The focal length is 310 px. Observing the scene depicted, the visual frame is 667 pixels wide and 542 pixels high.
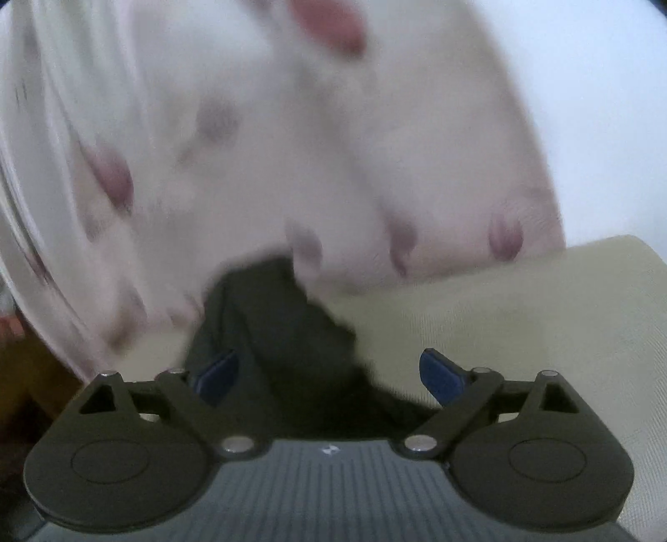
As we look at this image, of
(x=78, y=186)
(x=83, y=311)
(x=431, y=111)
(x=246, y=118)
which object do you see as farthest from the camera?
(x=83, y=311)

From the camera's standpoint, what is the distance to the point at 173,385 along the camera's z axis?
78 mm

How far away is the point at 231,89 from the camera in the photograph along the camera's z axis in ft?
1.18

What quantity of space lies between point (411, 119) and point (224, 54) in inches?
10.97

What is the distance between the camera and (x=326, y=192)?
1.399 feet

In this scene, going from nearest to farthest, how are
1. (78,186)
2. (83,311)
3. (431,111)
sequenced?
(431,111) → (78,186) → (83,311)

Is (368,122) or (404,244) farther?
(404,244)

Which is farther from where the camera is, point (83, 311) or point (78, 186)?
point (83, 311)

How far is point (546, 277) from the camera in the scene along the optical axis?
33.3cm

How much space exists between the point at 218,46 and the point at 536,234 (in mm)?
538

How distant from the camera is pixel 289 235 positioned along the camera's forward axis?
1.572ft

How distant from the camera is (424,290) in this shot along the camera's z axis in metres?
0.43

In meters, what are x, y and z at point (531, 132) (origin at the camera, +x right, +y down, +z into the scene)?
(0.271, -0.205, 0.303)

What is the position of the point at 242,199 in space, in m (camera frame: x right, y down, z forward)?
(-0.130, -0.138, 0.458)

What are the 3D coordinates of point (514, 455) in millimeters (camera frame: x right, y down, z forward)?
(39, 35, 49)

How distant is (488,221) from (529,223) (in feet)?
0.23

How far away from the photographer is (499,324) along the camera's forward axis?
0.31m

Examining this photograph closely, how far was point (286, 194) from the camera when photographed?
44.1cm

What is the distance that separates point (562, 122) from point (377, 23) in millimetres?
280

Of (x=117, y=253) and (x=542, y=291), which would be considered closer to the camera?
(x=542, y=291)

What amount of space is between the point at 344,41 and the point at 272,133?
16.9 cm

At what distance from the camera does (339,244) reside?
468 mm

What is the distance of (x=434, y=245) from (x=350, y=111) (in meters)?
0.21
